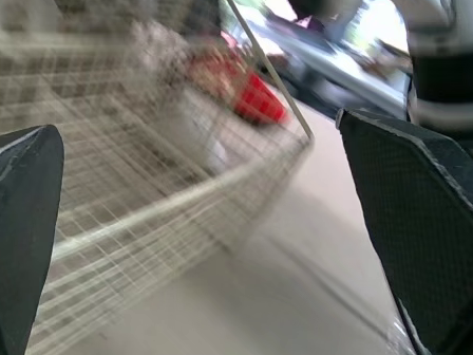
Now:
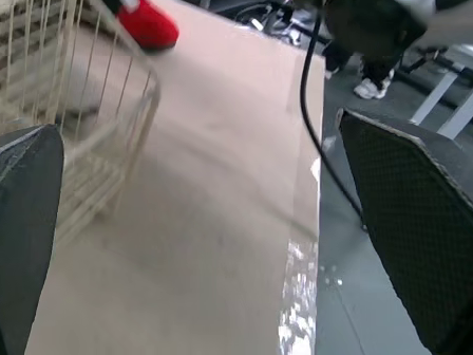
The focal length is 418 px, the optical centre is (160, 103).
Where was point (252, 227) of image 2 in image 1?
[366, 292]
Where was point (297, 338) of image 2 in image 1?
out of view
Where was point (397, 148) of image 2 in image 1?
on the gripper
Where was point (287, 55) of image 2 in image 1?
hidden
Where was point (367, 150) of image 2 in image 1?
on the gripper
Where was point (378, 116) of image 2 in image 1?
on the gripper
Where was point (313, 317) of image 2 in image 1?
out of view
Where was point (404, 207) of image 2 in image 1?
on the gripper
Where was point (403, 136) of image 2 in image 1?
on the gripper
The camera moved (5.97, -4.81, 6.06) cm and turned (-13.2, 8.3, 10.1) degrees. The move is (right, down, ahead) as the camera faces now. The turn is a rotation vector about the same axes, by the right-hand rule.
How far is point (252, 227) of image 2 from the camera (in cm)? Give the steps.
Same point in image 1: (366, 292)
Lens distortion: small
With the camera's turn undone = (366, 292) rotated by (13.2, -8.3, -10.1) degrees = (303, 150)
Shift in y = 150 - 227 = -77 px
Pixels from centre = 150 - 103 = 47 px
Depth = (focal length × move down - pixels from centre × move ahead) / shift = (418 × (-4.81) - 47 × 6.06) / (-77) = (-2010.58 - 284.82) / (-77) = -2295.4 / (-77) = 29.8 cm
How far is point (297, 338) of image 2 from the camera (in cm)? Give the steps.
Same point in image 1: out of view, so can't triangulate
Depth by eye ≈ 23.9 cm
